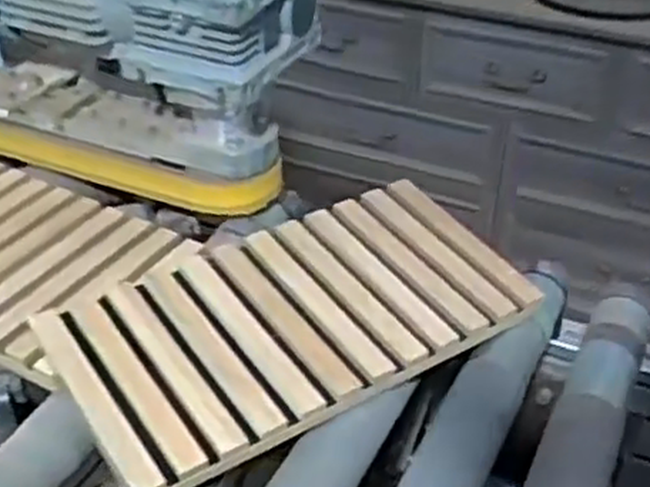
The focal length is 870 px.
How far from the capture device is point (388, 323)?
67.1 centimetres

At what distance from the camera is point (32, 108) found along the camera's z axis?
88.2cm

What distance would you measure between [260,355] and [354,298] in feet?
0.316

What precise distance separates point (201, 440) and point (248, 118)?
12.60 inches

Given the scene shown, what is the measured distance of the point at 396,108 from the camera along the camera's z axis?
1807 mm

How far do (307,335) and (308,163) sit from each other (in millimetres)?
1272

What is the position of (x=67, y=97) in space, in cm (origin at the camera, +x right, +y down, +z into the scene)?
(-25.8, -14.6, 88.2)

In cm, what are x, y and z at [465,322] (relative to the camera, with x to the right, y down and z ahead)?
(10.9, 6.2, 67.4)

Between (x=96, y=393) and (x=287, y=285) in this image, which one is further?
(x=287, y=285)

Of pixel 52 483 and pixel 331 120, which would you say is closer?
pixel 52 483

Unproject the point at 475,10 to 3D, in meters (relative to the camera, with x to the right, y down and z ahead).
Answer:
(0.275, -0.424, 1.610)

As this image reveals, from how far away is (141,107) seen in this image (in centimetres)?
86.4

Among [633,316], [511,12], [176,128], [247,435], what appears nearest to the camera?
[247,435]

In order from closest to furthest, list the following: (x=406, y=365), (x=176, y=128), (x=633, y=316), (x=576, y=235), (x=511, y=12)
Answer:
(x=406, y=365), (x=633, y=316), (x=176, y=128), (x=511, y=12), (x=576, y=235)

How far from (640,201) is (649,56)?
300 millimetres

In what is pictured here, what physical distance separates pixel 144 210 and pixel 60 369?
0.244 meters

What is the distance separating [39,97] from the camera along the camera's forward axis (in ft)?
2.980

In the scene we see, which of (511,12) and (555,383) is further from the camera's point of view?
(511,12)

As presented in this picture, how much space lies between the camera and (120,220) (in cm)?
78.2

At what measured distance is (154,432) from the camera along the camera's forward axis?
572 mm

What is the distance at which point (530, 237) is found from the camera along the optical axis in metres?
1.834

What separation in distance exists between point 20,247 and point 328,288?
272 millimetres

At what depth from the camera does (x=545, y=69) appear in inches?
64.24
